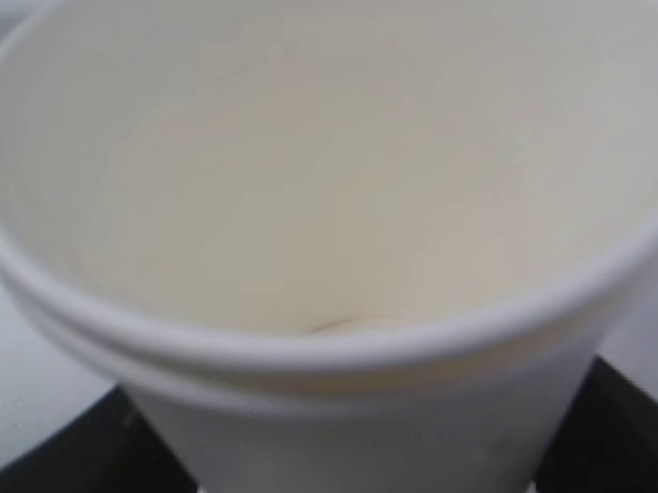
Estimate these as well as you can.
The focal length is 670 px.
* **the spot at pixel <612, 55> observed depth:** 7.5 centimeters.
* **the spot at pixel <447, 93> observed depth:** 10.1 centimeters.
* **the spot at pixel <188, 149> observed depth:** 9.8 centimeters.
